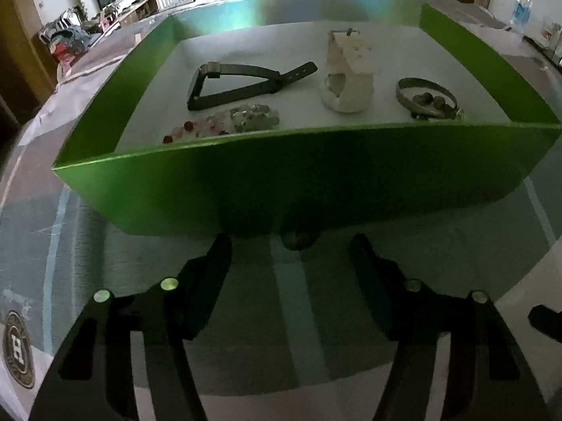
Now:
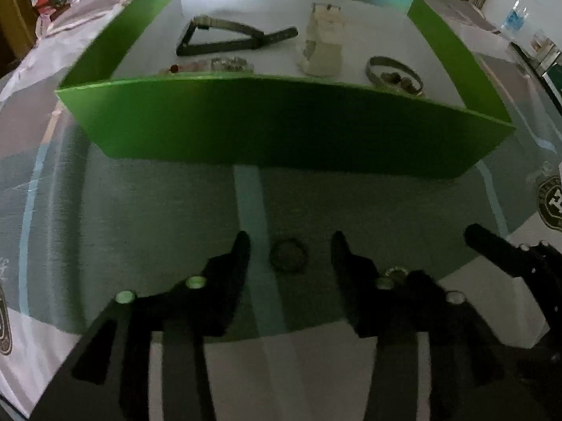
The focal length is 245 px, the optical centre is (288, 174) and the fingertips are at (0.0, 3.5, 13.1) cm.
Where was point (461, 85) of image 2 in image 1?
[498, 95]
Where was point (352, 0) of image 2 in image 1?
[366, 21]
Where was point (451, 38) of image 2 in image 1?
[477, 44]
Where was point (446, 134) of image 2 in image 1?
[496, 154]
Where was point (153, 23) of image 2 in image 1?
[157, 77]
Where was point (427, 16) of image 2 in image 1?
[446, 26]
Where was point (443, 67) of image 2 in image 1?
[474, 78]
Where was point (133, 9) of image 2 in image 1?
[134, 63]
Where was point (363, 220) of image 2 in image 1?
[411, 261]
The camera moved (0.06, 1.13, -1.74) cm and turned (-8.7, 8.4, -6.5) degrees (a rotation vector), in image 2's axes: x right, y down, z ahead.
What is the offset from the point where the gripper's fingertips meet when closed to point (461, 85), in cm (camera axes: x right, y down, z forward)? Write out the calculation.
In image 1: (498, 95)
Lens distortion: too large to triangulate
Depth by eye ≈ 16.0 cm
Right of the camera ≈ 14.8 cm
Down from the camera ≈ -7.6 cm
Offset = (right, down, depth) − fingertips = (14.8, -7.6, 16.0) − (0.0, 3.5, 13.1) = (14.8, -11.1, 2.9) cm
Would closing now pinch that exact spot? no
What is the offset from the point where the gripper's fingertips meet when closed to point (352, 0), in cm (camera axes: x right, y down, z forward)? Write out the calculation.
In image 1: (366, 21)
Lens distortion: too large to triangulate
Depth by eye ≈ 20.9 cm
Right of the camera ≈ 6.9 cm
Down from the camera ≈ -19.0 cm
Offset = (right, down, depth) − fingertips = (6.9, -19.0, 20.9) − (0.0, 3.5, 13.1) = (6.9, -22.5, 7.8) cm
Would closing now pinch that exact spot? no
